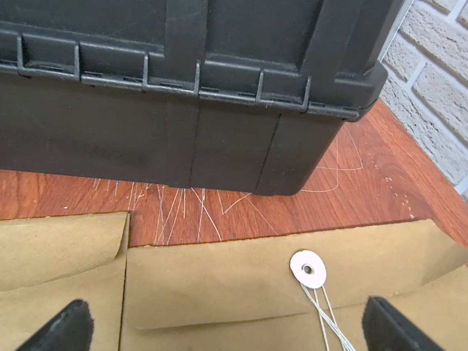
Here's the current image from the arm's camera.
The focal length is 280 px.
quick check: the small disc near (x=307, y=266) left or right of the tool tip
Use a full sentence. Relative to my fingers, the small disc near (x=307, y=266) is on my right.
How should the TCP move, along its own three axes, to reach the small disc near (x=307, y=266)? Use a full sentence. The gripper should go 5.3 cm to the right, 6.1 cm down and 7.9 cm forward.
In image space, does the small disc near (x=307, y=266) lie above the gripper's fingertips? Yes.
